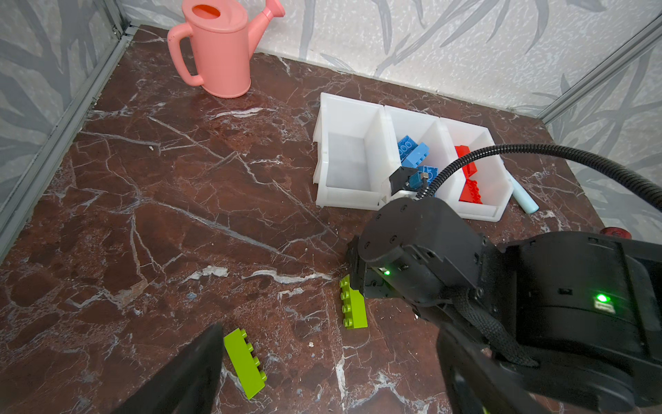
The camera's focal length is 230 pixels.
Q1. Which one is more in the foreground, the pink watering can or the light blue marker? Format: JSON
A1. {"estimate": "pink watering can"}

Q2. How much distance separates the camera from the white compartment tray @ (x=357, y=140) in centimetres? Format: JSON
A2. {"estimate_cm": 48.3}

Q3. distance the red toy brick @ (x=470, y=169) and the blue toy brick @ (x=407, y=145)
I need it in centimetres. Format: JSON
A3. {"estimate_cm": 15.4}

